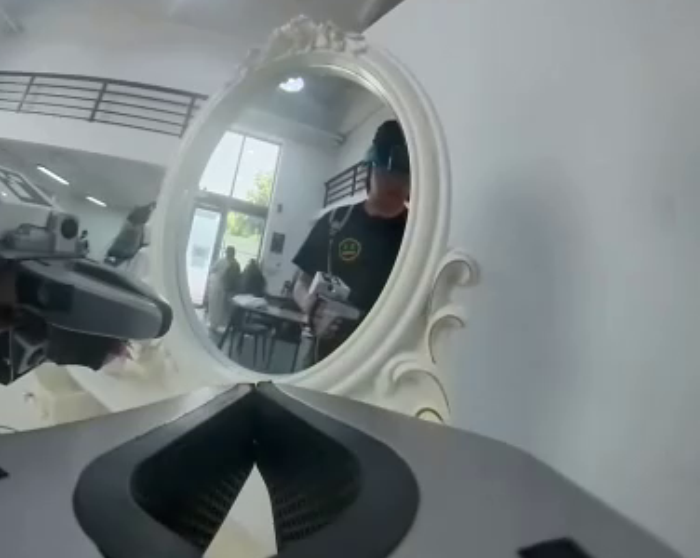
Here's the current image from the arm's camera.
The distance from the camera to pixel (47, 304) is 116 millimetres.
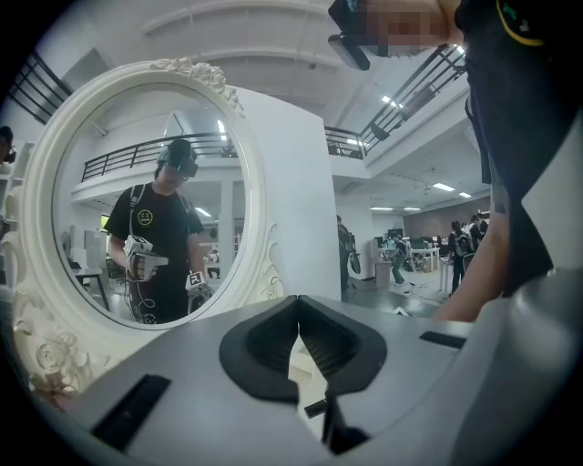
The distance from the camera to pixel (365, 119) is 2891 millimetres.
